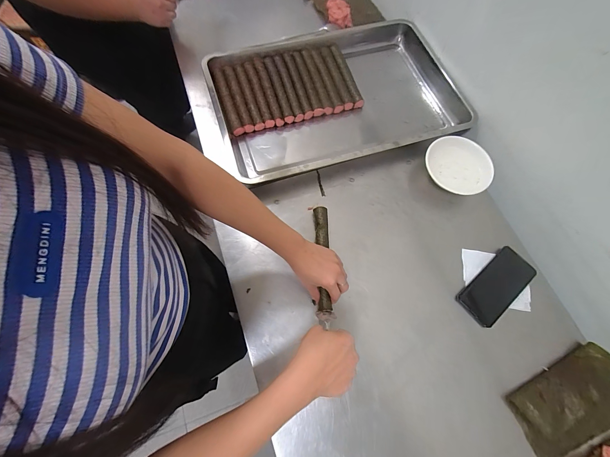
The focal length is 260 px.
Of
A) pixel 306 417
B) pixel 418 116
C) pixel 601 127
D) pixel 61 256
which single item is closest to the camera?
pixel 61 256

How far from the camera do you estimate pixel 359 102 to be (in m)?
0.639

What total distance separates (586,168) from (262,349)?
27.28 inches

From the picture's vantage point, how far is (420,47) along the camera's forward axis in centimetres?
70.2

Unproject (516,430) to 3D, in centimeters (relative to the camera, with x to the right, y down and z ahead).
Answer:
(35.0, 33.5, 43.7)

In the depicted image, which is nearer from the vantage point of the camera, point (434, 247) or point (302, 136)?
point (434, 247)

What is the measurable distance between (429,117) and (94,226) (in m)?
0.702

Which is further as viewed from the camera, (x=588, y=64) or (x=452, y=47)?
(x=452, y=47)

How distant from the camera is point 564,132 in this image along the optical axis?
51.3 cm

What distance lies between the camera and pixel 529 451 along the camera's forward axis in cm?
42.8

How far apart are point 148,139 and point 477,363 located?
2.026 ft

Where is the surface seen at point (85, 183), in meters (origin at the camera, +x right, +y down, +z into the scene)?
(-0.143, -0.029, 0.171)

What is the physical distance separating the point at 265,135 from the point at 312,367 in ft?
1.688

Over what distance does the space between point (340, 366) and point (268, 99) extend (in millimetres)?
588

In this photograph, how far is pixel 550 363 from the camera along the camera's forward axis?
0.477 m

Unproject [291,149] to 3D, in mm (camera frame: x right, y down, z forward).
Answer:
(-31, -184, 615)

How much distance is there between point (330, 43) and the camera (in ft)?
2.283

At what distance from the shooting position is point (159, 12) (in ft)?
2.150

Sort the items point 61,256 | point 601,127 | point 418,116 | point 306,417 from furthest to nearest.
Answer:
point 418,116 > point 601,127 > point 306,417 > point 61,256

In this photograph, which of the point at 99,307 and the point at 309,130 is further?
the point at 309,130

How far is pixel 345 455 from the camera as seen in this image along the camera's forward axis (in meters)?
0.422

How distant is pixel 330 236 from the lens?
0.544 metres

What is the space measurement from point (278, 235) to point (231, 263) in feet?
0.525
